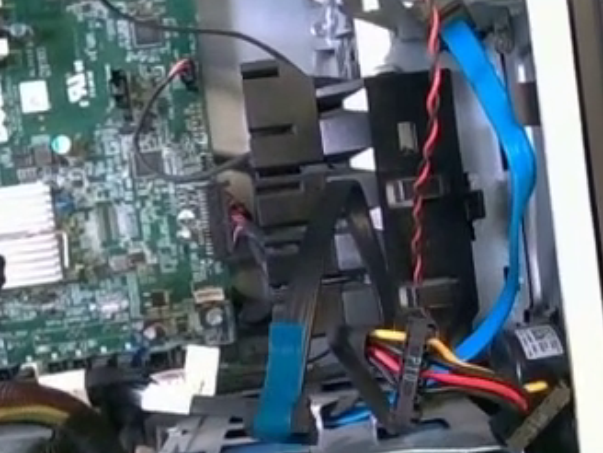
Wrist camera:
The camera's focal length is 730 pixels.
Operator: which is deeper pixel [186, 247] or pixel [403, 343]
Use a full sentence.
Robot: When pixel [186, 247] and pixel [403, 343] are compared by camera distance, the farther is pixel [186, 247].
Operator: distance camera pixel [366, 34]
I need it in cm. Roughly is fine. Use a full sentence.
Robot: From where the picture was taken, pixel [366, 34] is about 26 centimetres away.
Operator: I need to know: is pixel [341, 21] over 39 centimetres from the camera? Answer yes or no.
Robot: No
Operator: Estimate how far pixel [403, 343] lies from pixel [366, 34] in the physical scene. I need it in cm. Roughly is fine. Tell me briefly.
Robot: distance from pixel [366, 34] to pixel [403, 343] is roughly 13 centimetres
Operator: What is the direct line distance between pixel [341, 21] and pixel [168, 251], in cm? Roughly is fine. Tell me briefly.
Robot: Straight-line distance, pixel [341, 21] to pixel [168, 251]: 13 centimetres.
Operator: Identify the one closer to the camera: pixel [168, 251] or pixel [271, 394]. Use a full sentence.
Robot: Looking at pixel [168, 251] and pixel [271, 394], the camera sits closer to pixel [271, 394].
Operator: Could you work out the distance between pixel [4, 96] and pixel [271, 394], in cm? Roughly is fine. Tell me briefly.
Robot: The distance separating pixel [4, 96] and pixel [271, 394] is roughly 24 centimetres.
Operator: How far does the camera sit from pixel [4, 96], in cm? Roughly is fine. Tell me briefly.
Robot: The picture puts pixel [4, 96] at a depth of 33 centimetres.
